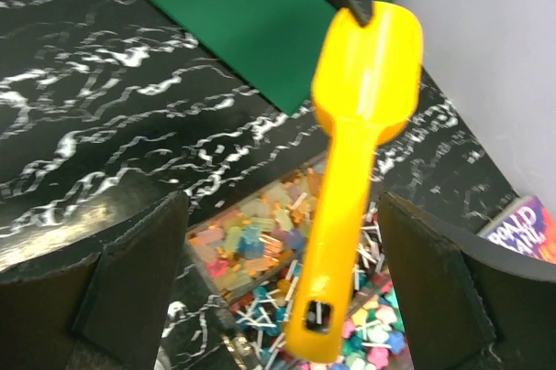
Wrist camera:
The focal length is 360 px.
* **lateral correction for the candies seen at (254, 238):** left
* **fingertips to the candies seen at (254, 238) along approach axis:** 10.3 centimetres
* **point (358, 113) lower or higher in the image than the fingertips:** higher
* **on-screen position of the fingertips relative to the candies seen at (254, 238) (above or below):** above
